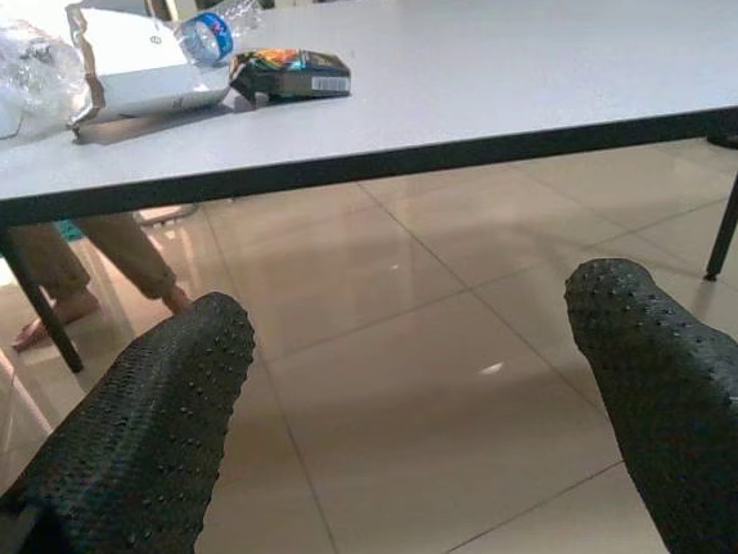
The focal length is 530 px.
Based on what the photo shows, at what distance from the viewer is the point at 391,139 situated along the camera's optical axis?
0.34 meters

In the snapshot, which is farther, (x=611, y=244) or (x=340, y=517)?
(x=611, y=244)

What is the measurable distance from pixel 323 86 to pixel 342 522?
723mm

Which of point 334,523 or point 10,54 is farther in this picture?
point 334,523

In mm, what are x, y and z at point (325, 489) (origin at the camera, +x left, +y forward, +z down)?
(75, 926, 372)

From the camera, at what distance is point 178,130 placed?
391 mm

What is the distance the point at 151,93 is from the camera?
0.38 m

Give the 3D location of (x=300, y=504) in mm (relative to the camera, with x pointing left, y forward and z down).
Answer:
(118, 907, 391)

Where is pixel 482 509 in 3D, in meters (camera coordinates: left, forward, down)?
(-0.187, 0.868, 0.384)

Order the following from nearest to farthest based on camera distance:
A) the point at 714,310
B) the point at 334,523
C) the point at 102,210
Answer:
the point at 102,210 → the point at 334,523 → the point at 714,310

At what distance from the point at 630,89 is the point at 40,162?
42.2 centimetres

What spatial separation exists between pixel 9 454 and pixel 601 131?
1213 millimetres

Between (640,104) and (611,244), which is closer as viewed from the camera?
(640,104)

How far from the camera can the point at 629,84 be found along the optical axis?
1.273ft

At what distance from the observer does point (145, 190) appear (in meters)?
0.33

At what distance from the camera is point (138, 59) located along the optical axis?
1.187 ft

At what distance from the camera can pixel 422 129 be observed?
1.157 feet

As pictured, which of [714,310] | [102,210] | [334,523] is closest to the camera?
[102,210]

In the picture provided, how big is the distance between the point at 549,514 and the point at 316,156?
30.08 inches

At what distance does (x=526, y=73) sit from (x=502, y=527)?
70.7 cm

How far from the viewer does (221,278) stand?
57.66 inches

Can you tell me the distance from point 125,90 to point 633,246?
1346 mm

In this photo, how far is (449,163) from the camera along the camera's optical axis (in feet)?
1.10
